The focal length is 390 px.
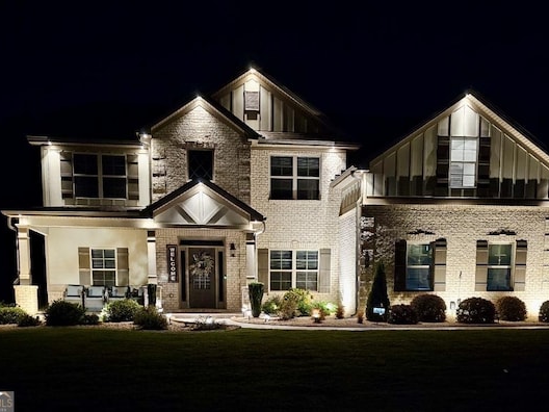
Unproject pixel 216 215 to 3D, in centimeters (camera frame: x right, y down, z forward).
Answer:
(-201, 34, 1381)

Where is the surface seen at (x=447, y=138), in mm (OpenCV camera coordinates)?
(6031, -2338, 13564)

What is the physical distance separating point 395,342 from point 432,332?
2.09 m

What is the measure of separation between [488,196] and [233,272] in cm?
971

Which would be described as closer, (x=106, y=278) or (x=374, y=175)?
(x=374, y=175)

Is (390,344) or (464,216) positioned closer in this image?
(390,344)

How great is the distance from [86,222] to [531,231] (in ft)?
51.7

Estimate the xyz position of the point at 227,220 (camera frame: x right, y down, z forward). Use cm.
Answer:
(-166, 49, 1387)

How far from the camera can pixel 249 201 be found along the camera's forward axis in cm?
1543

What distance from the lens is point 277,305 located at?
48.8ft

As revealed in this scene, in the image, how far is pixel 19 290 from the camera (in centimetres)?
1389

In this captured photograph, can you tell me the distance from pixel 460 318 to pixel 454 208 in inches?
148

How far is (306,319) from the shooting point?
1366 centimetres

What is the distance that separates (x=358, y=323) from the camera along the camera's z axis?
1278cm

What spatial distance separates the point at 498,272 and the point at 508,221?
1.89 m

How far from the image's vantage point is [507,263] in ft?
46.0

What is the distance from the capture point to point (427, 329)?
11.7 metres

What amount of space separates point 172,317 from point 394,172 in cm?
919

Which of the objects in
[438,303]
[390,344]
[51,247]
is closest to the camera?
[390,344]

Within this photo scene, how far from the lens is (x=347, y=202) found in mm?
14939

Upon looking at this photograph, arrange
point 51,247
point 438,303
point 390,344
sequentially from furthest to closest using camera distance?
1. point 51,247
2. point 438,303
3. point 390,344

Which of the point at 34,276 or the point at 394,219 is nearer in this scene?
the point at 394,219

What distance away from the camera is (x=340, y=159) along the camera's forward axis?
1577 cm
